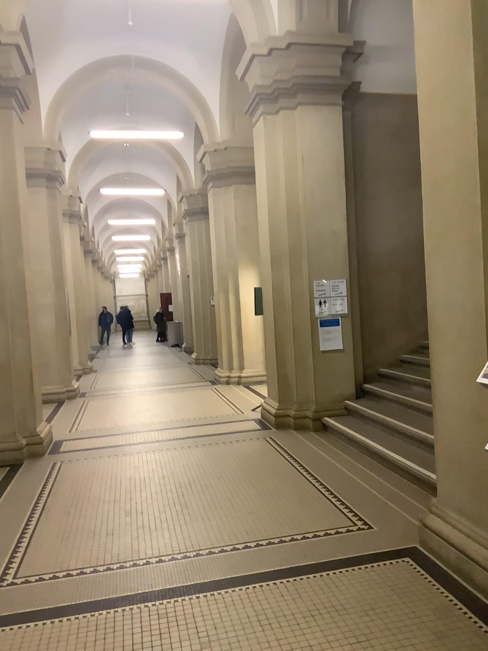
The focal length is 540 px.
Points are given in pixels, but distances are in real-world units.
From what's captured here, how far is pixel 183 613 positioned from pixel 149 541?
3.07 ft

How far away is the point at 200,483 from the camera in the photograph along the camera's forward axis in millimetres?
4766

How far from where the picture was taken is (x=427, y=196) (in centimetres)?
312

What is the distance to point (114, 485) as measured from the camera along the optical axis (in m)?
4.78

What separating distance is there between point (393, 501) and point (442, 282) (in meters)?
1.86

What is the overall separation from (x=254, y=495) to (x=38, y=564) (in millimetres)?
1709

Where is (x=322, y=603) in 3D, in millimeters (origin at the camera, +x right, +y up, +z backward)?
(414, -1473, -2795)

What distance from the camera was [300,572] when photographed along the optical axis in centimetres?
312

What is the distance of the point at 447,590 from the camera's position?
2.85 metres

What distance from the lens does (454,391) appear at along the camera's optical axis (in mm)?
3105

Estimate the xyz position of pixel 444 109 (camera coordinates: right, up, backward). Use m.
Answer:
(1.10, 1.14, -2.94)

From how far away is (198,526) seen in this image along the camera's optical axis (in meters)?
3.86

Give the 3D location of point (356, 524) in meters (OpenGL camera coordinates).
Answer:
(0.78, -1.42, -3.74)

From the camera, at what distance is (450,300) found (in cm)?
310

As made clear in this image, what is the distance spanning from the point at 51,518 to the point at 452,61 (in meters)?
4.08

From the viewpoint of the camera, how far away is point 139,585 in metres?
3.09
